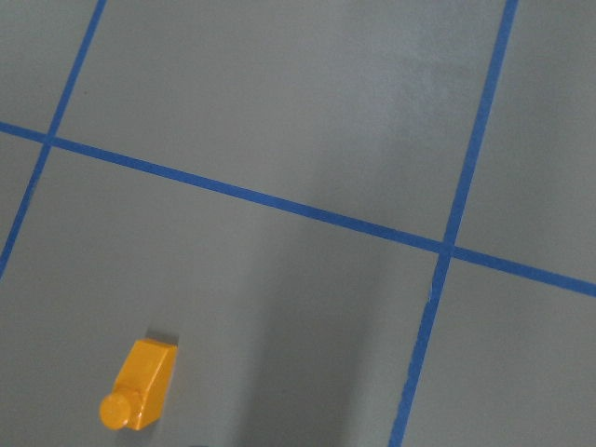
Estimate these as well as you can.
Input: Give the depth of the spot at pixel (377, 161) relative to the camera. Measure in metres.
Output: 0.382 metres
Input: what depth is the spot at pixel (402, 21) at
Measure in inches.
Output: 15.7 inches
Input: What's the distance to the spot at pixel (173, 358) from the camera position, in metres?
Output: 0.379 metres
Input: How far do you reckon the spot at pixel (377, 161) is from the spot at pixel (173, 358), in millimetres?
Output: 250 millimetres
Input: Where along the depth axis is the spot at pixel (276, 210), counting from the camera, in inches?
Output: 15.3 inches
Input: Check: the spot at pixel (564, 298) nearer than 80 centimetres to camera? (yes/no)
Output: yes
